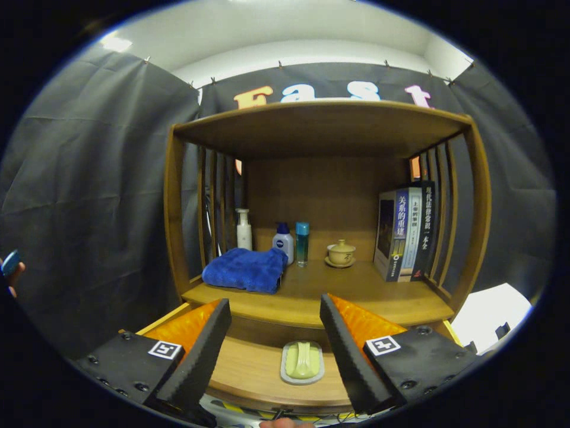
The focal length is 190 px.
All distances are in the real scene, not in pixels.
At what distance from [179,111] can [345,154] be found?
1165 mm

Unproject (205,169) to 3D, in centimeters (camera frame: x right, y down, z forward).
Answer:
(-20.0, -12.9, 44.0)

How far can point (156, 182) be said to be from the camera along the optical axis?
33.35 inches

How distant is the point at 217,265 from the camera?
1.361ft

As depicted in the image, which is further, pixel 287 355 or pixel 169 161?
pixel 169 161

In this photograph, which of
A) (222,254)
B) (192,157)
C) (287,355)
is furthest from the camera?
(192,157)

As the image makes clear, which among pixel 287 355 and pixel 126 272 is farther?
pixel 126 272

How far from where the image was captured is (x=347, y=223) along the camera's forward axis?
1.986 feet

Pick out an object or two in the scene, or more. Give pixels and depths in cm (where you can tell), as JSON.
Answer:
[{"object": "cabinet", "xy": [176, 197], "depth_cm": 33.9}, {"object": "soap dish", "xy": [302, 361]}, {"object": "open drawer", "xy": [253, 375]}]

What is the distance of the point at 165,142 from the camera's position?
0.893 metres

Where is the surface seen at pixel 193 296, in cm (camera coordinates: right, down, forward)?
(-19.4, 20.5, 34.1)

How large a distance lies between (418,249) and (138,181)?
1156 mm

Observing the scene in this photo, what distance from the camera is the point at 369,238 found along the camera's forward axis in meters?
0.586

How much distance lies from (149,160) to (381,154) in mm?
1076

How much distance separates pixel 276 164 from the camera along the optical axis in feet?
2.146

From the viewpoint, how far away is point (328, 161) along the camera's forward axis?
60.6cm

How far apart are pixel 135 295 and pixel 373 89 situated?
1889mm

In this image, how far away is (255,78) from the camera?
102.8cm
